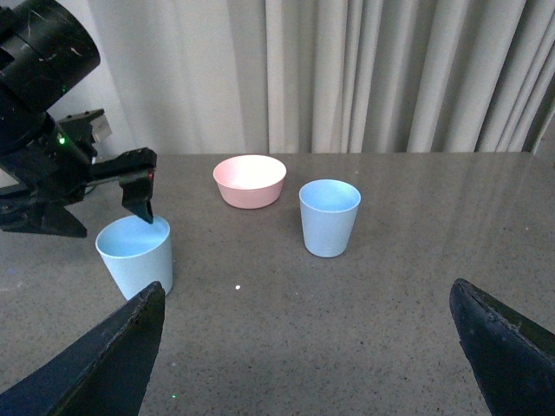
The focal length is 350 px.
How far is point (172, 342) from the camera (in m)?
0.351
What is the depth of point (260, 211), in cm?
55.8
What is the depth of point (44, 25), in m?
0.234
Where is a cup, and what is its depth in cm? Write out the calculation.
Position in the image: (330, 201)
Endpoints: (329, 179), (329, 256)
Span in pixels = 256 - 179 = 77 px
Actual span ≈ 10.4 cm
Distance from the camera = focal length × actual span / span in pixels = 350 × 10.4 / 77 = 47.3 cm
